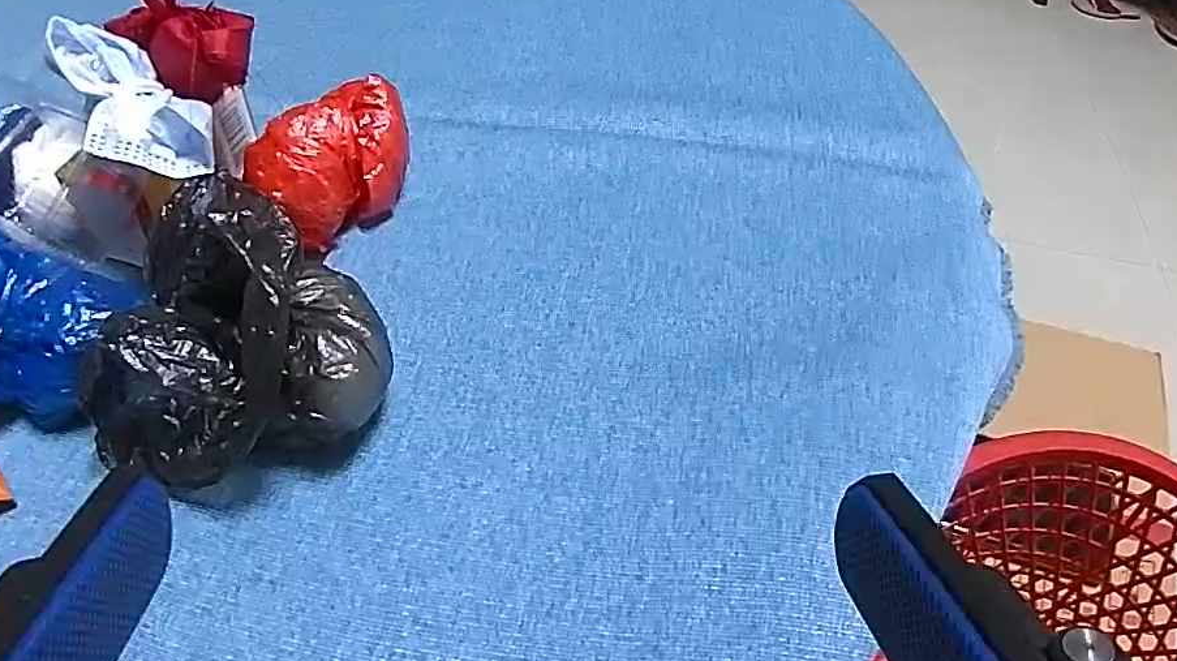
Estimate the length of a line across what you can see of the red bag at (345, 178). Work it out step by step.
Physical size: about 5.6 cm
Edges: (302, 103), (373, 226)
Apparent size = sqrt((373 - 302)^2 + (226 - 103)^2) = 142 px
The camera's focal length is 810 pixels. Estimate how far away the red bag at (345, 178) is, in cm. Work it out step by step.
Distance = focal length * physical size / apparent size = 810 * 5.6 / 142 = 31.9 cm
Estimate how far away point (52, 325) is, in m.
0.231
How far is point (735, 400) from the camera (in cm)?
23.9
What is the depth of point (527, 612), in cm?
19.6
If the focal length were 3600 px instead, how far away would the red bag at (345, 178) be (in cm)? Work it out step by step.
Distance = focal length * physical size / apparent size = 3600 * 5.6 / 142 = 142.0 cm
